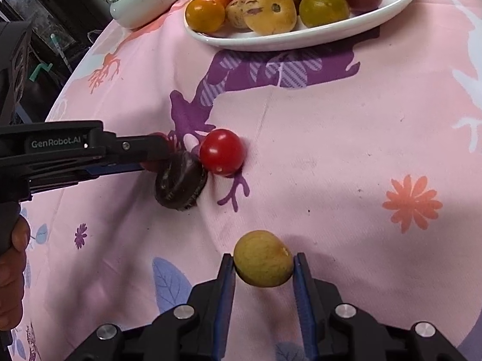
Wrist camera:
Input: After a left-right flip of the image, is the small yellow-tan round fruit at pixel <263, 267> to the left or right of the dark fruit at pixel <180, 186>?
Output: left
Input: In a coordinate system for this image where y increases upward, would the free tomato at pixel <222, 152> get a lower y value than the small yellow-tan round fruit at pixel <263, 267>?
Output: no
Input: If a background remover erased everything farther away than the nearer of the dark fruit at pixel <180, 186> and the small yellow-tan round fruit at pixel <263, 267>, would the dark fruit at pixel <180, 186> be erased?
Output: yes
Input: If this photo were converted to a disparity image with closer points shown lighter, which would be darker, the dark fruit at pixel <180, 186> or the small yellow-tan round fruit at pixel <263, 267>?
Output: the dark fruit
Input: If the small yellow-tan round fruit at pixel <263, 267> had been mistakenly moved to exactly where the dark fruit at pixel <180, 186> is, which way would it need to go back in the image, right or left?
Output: right
